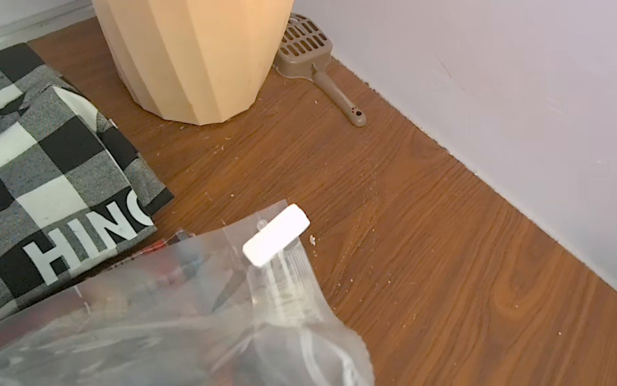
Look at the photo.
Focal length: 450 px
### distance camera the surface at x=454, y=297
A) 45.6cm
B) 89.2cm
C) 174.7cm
A

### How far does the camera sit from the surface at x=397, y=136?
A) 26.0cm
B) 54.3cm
B

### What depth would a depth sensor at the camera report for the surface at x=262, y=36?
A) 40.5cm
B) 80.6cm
A

